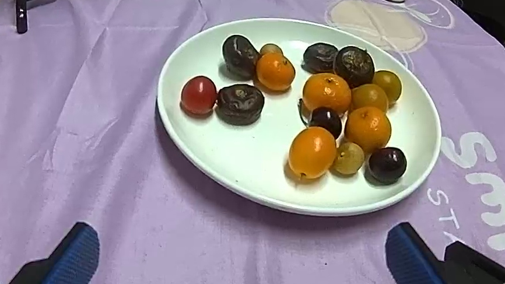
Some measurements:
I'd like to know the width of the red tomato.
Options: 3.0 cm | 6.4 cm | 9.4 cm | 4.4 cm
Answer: 3.0 cm
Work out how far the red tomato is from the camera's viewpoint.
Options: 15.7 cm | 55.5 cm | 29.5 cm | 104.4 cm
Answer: 29.5 cm
